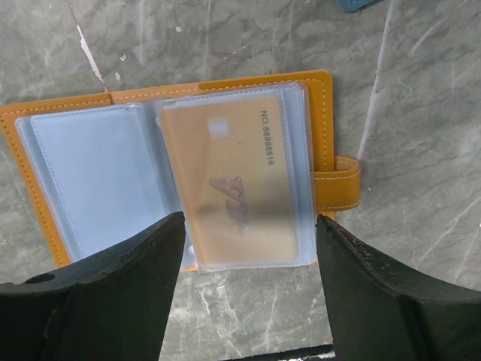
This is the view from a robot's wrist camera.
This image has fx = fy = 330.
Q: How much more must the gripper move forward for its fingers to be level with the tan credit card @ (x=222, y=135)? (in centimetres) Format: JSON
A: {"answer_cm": 2.7}
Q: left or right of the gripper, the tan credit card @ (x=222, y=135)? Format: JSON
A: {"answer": "left"}
